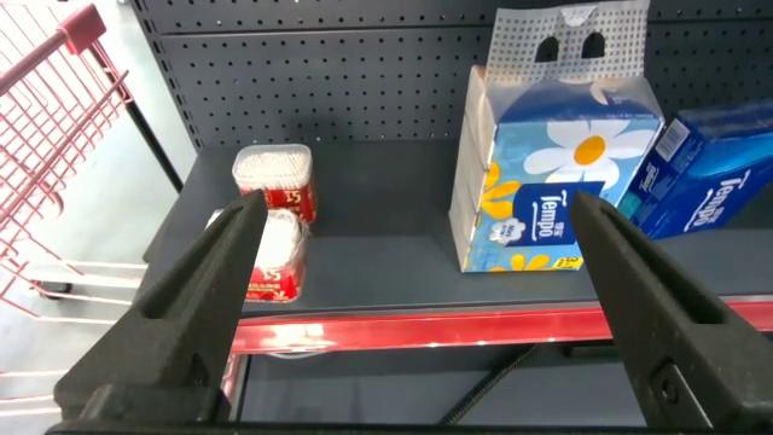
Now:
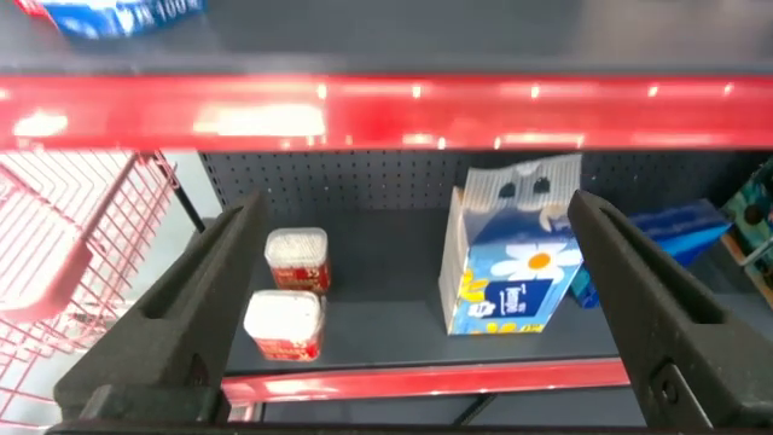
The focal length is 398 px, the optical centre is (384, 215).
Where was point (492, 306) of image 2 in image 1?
[521, 226]
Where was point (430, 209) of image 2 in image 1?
[436, 140]
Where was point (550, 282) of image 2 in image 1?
[600, 186]
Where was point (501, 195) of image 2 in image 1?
[539, 57]
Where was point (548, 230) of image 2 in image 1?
[604, 103]
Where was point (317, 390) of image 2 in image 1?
[296, 341]
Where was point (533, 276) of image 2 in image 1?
[579, 176]
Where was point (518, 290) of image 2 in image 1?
[557, 200]
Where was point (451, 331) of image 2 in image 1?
[465, 268]
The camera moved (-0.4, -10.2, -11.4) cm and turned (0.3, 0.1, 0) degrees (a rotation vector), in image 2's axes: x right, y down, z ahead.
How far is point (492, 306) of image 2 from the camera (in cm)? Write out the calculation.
Match in image 1: (521, 226)
Lens distortion: small
Corrected for the turn = (521, 226) rotated by (-0.3, -0.1, 0) degrees = (520, 228)
Parallax in y = 228 − 306 = -78 px
Pixels from centre = 228 − 215 = 13 px
Depth = (focal length × move down − pixels from centre × move ahead) / parallax = (398 × (-10.2) − 13 × (-11.4)) / (-78) = (-4059.6 − (-148.2)) / (-78) = -3911.4 / (-78) = 50.1 cm
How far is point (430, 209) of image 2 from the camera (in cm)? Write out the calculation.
Match in image 1: (436, 140)
Lens distortion: small
Corrected for the turn = (436, 140) rotated by (-0.3, -0.1, 0) degrees = (435, 142)
Parallax in y = 142 − 209 = -67 px
Pixels from centre = 142 − 215 = -73 px
Depth = (focal length × move down − pixels from centre × move ahead) / parallax = (398 × (-10.2) − (-73) × (-11.4)) / (-67) = (-4059.6 − 832.2) / (-67) = -4891.8 / (-67) = 73.0 cm
